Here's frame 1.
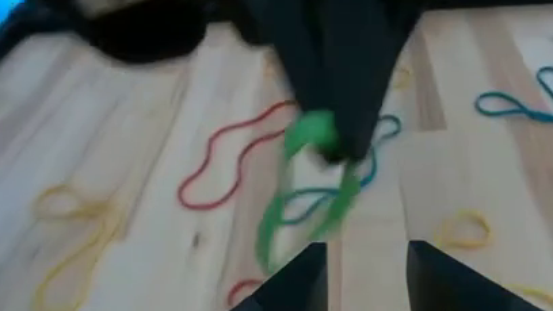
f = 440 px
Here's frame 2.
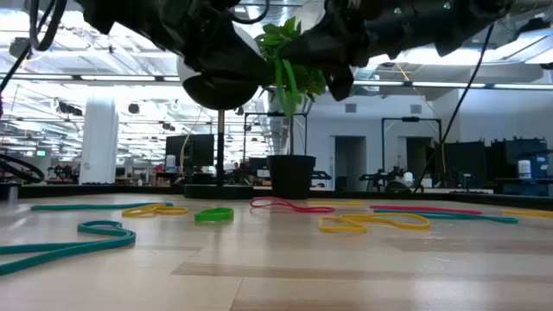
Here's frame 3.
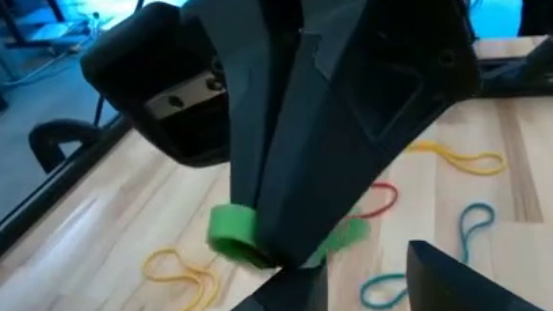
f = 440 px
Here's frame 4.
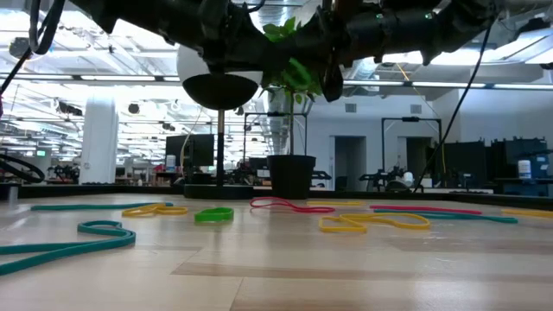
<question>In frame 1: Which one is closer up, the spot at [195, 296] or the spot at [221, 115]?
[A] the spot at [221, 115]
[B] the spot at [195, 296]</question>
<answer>B</answer>
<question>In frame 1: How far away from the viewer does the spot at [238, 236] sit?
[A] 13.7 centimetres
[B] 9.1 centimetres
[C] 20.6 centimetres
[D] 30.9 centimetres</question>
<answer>D</answer>
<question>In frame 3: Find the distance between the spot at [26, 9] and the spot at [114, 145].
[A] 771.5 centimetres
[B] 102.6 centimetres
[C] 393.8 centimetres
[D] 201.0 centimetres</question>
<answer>C</answer>
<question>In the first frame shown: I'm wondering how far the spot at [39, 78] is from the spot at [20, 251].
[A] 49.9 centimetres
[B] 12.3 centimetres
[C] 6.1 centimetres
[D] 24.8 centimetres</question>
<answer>D</answer>
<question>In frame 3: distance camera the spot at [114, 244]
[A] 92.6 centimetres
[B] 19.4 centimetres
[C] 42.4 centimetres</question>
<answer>C</answer>
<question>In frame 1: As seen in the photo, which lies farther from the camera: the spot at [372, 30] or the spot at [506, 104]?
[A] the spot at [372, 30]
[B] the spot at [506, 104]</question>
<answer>B</answer>
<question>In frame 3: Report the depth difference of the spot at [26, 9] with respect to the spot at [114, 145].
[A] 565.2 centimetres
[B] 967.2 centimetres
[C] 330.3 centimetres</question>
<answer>C</answer>
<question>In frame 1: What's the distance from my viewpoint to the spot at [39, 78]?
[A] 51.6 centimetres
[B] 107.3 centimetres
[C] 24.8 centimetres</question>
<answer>A</answer>
